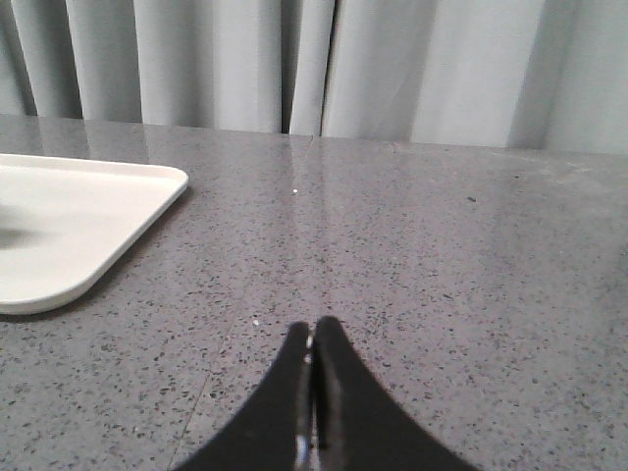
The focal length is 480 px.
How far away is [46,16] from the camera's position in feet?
2.050

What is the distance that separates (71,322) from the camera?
10.19 inches

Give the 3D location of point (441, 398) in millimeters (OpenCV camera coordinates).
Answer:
(59, 79, 220)

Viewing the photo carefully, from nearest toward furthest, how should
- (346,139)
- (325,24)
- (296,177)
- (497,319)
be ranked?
1. (497,319)
2. (296,177)
3. (325,24)
4. (346,139)

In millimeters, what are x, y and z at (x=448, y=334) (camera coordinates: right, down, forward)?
(75, 59, 262)

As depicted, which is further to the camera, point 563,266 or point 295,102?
point 295,102

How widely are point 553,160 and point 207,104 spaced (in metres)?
0.441

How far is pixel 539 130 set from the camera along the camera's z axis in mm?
623

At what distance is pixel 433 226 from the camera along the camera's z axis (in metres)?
0.389

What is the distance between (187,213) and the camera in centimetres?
39.1

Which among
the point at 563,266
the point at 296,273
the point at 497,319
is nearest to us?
the point at 497,319

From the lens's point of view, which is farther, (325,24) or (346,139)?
(346,139)

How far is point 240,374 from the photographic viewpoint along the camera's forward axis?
0.749 feet

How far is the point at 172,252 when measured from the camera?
0.331 metres

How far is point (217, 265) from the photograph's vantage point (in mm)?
319

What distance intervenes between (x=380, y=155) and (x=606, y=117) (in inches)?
11.45

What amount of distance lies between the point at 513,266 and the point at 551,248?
0.049 metres

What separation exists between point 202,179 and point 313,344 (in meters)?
0.388

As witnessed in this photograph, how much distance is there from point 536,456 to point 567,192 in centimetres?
33.9

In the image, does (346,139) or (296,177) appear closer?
(296,177)

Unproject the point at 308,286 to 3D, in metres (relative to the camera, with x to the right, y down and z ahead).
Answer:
(-0.002, 0.038, 0.300)

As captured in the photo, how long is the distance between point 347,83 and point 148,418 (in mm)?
479

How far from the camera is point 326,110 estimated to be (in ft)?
2.025
